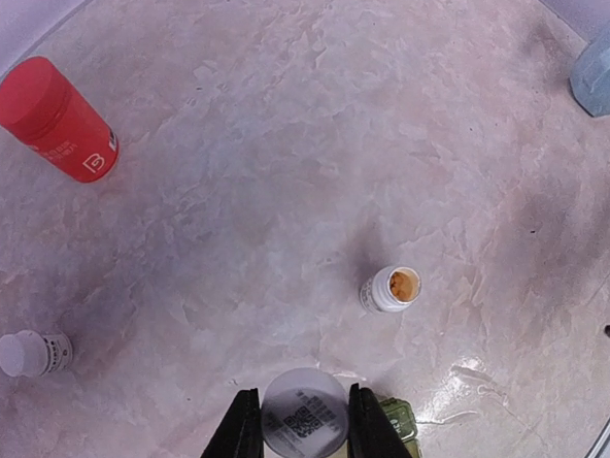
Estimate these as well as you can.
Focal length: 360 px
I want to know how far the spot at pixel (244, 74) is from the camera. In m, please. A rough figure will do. about 0.29 metres
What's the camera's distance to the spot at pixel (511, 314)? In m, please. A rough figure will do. about 0.25 metres
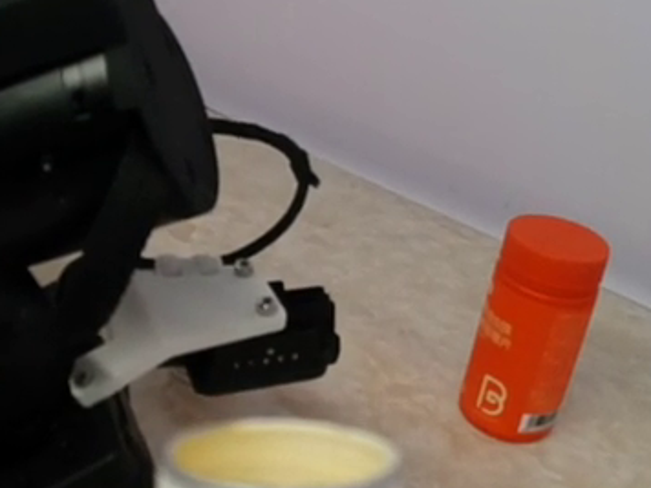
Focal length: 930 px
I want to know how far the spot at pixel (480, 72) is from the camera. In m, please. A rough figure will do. about 0.71 metres
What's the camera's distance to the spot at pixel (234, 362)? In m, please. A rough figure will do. about 0.31 metres
